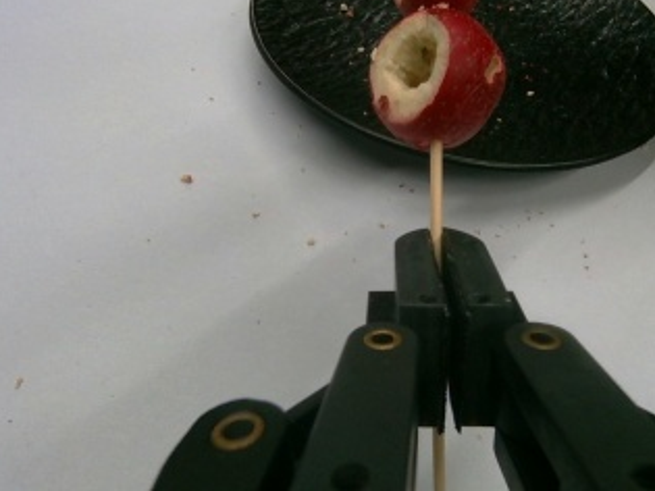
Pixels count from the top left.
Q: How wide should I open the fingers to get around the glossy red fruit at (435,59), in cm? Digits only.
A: 2.7
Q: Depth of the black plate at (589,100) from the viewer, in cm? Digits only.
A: 20.7
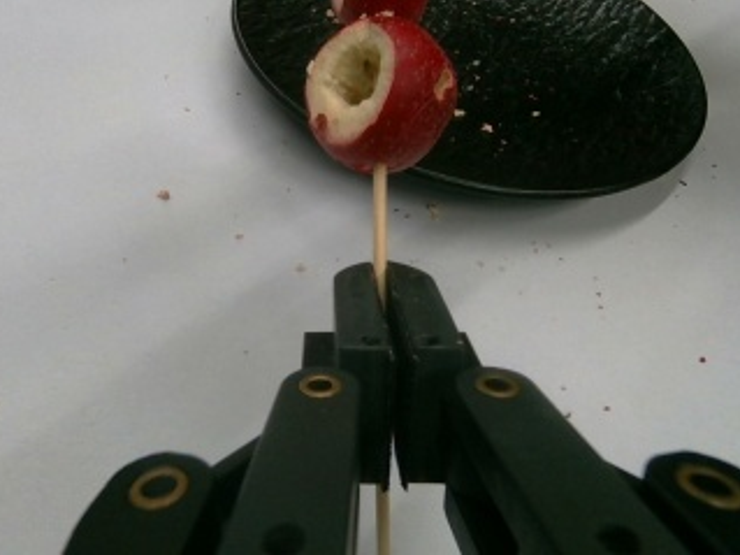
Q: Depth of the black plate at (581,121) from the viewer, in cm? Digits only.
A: 21.0
